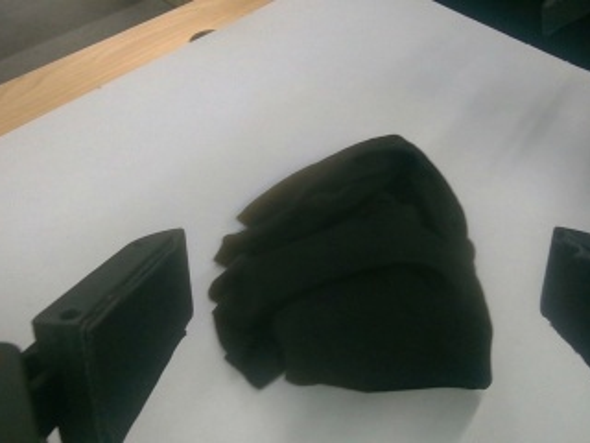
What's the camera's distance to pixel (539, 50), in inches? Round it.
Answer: It's 18 inches away.
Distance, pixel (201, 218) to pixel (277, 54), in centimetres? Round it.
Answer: Just about 22 centimetres.
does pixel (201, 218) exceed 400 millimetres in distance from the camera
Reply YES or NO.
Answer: NO.
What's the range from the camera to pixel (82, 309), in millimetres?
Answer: Depth: 63 millimetres.
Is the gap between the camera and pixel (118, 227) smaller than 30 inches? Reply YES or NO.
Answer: YES.
